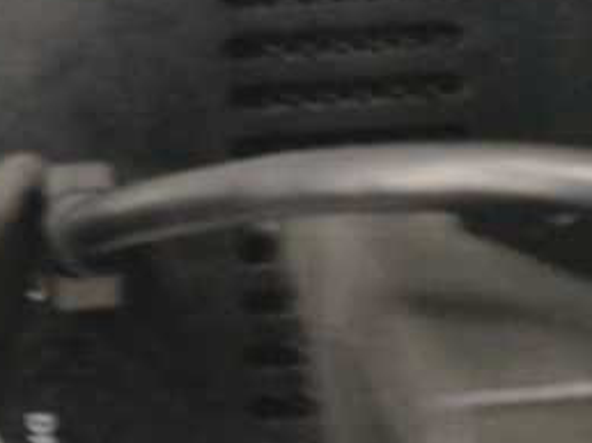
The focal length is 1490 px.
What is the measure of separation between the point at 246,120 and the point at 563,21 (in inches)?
1.62

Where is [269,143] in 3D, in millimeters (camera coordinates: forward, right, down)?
(182, -3, -10)

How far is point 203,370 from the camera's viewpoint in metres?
0.180

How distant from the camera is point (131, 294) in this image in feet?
0.587

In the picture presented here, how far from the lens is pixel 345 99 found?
184 mm

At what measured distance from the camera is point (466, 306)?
10.8 cm

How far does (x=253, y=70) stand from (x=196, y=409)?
0.137 ft

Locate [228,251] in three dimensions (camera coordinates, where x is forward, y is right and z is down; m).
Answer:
(0.181, -0.008, 0.004)

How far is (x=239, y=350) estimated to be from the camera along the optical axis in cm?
18.0

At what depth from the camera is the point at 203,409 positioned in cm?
18.0

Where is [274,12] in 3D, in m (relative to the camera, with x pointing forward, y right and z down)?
(0.183, -0.003, -0.026)

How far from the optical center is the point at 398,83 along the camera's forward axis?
0.186 meters

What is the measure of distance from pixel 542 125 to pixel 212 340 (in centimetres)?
4.8

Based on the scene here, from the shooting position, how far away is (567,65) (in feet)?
0.612

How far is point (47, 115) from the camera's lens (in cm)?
17.8

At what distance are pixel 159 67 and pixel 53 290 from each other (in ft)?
0.098
